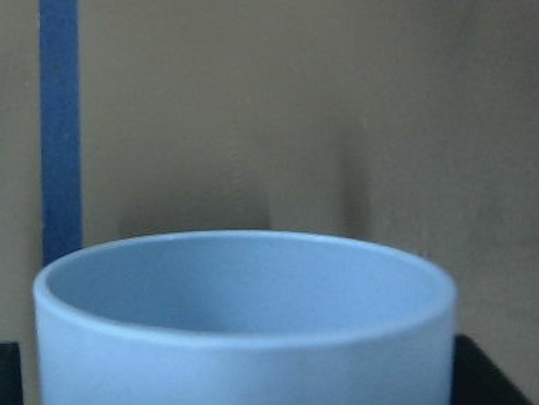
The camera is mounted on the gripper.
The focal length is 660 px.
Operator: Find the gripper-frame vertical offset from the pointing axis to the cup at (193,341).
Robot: Up 3.0 centimeters.
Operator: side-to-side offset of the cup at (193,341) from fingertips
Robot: Left 0.8 centimeters.
